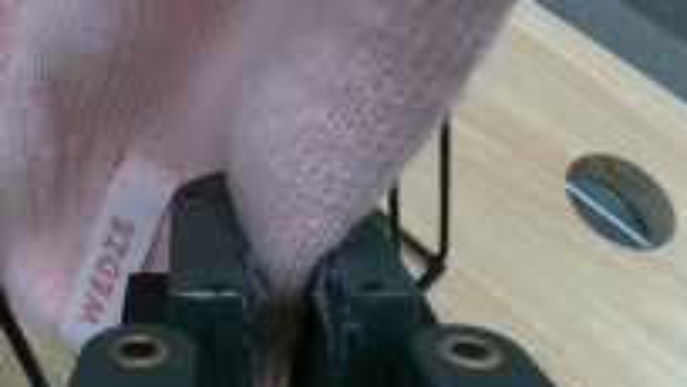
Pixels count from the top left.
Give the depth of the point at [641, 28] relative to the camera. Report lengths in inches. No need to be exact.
approximately 58in
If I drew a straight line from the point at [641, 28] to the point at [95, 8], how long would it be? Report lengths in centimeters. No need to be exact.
approximately 151cm
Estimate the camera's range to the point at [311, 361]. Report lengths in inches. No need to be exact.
approximately 3in
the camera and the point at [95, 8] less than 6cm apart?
no
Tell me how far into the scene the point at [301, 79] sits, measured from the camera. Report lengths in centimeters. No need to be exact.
approximately 8cm
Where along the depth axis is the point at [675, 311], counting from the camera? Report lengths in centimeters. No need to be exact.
approximately 32cm
